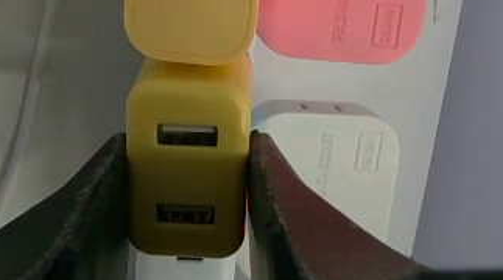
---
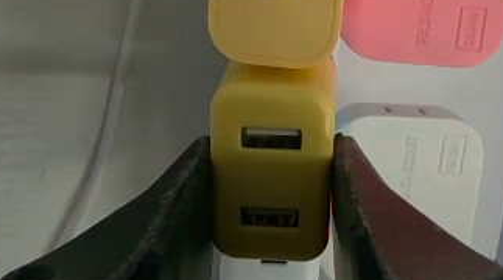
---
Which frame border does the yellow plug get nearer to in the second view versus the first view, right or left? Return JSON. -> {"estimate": "right"}
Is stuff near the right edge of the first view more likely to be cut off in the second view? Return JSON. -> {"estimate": "yes"}
